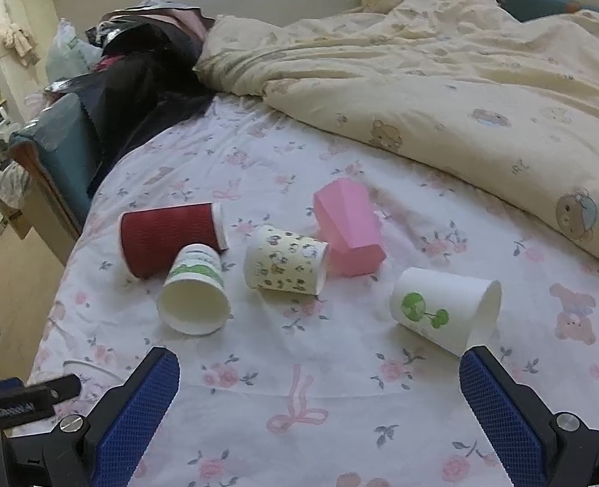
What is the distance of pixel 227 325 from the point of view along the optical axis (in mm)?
343

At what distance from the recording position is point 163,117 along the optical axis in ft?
2.810

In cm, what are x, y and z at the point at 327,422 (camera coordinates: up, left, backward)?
(-14.3, -2.1, -25.1)

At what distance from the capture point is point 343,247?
33.8 centimetres

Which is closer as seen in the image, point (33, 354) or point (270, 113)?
point (270, 113)

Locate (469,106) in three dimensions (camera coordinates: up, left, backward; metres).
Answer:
(0.193, -0.233, -0.412)

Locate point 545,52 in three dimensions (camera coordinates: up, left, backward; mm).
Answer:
(431, -535, -532)

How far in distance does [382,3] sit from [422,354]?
1.199 m

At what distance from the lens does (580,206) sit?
265 mm

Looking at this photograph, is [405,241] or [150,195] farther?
[150,195]

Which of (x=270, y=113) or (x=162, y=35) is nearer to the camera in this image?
(x=270, y=113)

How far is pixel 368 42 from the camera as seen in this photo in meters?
0.745

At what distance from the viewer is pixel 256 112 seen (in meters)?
0.718

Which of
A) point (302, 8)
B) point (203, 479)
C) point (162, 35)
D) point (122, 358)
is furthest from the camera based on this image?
point (302, 8)

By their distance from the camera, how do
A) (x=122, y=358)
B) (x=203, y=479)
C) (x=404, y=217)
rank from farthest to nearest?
(x=404, y=217), (x=122, y=358), (x=203, y=479)

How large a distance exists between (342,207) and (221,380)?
0.698 ft

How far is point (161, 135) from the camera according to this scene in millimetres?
723

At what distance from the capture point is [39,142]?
454mm

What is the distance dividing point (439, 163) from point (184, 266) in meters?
0.332

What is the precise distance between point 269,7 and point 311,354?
5.002 ft

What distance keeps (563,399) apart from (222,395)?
0.967 feet

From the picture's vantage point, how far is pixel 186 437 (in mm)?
259

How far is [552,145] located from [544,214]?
9.1 centimetres
